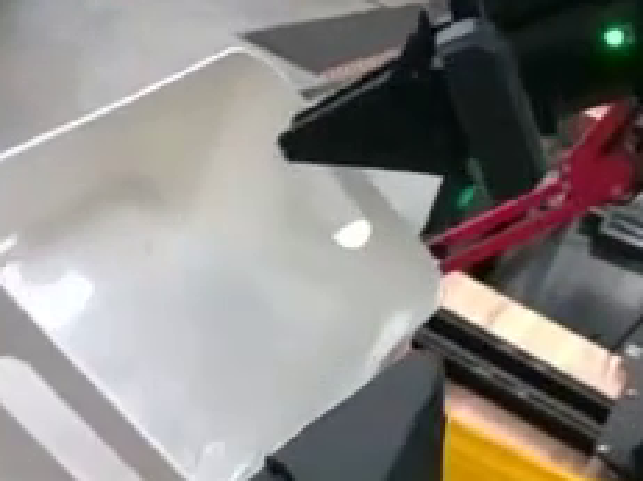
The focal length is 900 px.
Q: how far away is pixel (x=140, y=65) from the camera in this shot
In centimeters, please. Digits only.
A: 352.6
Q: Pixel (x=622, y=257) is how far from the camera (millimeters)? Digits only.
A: 2631
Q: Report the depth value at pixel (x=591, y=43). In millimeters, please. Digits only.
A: 314
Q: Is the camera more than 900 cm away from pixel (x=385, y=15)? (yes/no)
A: No.
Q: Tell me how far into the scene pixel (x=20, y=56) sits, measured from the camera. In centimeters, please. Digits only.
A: 331.4
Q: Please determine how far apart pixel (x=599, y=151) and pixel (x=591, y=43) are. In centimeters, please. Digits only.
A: 30.8
